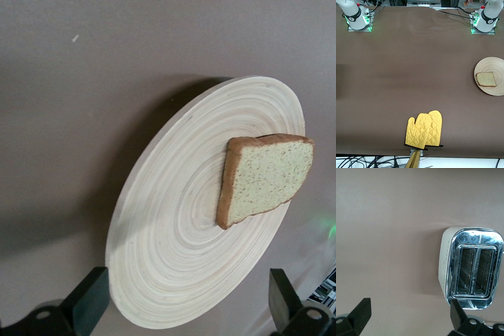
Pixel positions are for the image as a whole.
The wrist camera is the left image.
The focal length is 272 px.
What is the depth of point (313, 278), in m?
1.039
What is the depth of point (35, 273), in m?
0.207
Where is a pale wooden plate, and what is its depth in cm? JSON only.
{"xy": [170, 252], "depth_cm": 29.2}
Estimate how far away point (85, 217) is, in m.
0.222
